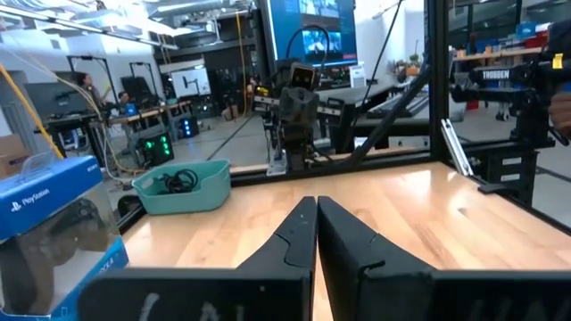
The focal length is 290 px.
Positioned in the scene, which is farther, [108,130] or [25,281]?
[108,130]

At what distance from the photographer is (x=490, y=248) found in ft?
1.241

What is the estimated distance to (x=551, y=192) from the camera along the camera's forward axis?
212.8cm

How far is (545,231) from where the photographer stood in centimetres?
39.7

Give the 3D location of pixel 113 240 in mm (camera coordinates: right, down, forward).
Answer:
(-270, 120, 444)

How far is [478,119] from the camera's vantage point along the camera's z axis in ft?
14.163

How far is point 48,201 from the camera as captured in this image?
32.3 centimetres

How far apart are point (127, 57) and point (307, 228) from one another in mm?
6008

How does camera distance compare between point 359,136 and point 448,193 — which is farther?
point 359,136

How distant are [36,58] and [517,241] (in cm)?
552.3

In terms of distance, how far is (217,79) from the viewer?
5.725m

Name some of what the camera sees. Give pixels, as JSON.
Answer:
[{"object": "black cables", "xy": [178, 181]}]

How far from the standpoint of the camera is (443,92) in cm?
67.3

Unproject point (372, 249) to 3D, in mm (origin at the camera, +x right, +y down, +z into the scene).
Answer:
(19, 20, 66)

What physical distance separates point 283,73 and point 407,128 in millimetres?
505

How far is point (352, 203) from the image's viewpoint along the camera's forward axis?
1.845ft

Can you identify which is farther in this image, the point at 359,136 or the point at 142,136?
the point at 142,136

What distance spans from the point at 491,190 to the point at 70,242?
0.665 metres
